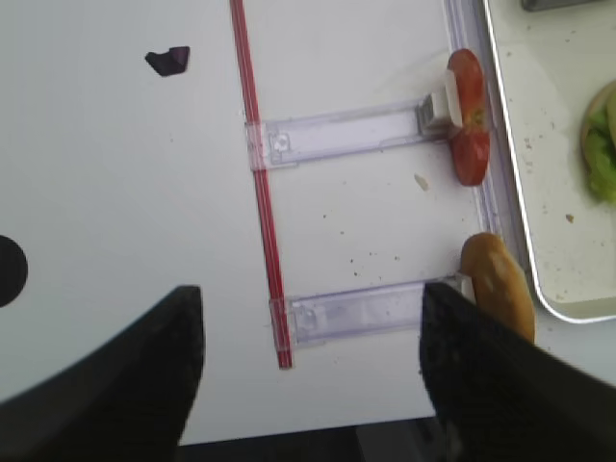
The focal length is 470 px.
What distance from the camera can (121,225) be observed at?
0.374m

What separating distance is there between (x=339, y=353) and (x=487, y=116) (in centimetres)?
19.9

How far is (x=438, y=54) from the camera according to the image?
0.366m

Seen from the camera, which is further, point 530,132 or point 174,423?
point 530,132

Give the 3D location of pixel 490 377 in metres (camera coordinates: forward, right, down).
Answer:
(0.080, 0.031, 0.029)

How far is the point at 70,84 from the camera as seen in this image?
38.4 cm

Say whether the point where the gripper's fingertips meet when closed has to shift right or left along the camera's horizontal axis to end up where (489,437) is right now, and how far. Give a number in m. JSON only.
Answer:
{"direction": "right", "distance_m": 0.030}

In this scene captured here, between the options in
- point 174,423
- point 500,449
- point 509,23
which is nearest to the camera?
point 500,449

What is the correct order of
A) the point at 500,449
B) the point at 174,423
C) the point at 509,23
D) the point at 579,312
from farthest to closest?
the point at 509,23 > the point at 579,312 > the point at 174,423 > the point at 500,449

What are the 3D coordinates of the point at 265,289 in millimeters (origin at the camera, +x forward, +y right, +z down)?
(363, -34, 62)

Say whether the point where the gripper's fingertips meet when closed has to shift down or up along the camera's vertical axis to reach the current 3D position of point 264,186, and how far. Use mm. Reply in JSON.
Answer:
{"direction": "up", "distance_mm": 45}

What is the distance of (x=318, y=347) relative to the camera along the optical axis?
1.174 ft

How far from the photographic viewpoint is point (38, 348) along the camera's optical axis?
37.1 centimetres

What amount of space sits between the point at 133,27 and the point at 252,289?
0.759 feet

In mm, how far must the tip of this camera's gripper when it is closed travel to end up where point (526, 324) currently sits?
189

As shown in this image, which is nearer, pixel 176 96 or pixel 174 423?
pixel 174 423

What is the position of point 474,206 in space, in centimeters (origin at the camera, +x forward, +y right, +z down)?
(35.7, 12.5, -0.1)

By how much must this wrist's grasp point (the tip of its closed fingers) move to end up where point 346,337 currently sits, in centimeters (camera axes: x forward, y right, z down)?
(23.6, 2.8, 7.0)

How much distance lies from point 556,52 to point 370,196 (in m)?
0.177

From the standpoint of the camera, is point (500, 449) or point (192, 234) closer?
point (500, 449)

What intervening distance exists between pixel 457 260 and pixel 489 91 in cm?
12.7

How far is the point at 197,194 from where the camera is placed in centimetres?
37.1

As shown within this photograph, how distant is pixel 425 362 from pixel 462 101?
236 millimetres

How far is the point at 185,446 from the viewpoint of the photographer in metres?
0.361

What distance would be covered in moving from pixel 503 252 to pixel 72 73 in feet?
1.150

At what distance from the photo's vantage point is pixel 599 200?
1.148ft

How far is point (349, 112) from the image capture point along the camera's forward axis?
0.368 meters
